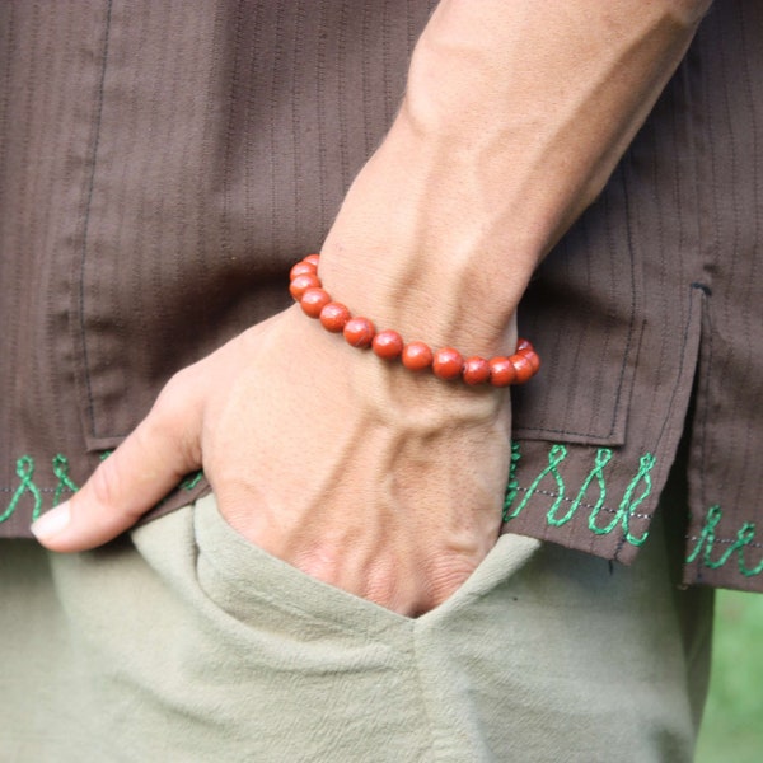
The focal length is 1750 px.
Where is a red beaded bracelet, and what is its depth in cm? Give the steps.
Position in the image: (396, 343)
Edge pixels: (289, 290), (523, 382)
Size in the image = √((523 - 289)² + (382 - 290)²) = 251 px
Real size ≈ 6.9 cm
Distance from the camera = focal length · real size / size in the image = 1750 · 6.9 / 251 = 48.1 cm
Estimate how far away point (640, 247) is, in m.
0.511
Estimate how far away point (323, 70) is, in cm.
51.7
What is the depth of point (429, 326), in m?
0.484
